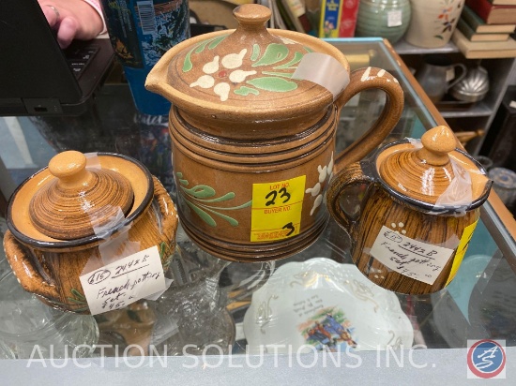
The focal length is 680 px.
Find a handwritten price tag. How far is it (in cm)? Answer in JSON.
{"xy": [124, 281], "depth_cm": 48.0}
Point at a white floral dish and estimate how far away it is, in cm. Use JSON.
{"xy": [324, 312], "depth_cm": 60.4}
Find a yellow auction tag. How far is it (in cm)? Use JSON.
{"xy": [277, 209], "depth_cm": 51.2}
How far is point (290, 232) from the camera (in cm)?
53.8
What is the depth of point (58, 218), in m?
0.450
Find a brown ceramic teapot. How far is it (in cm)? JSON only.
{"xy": [260, 135], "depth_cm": 47.4}
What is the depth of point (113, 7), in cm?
57.2
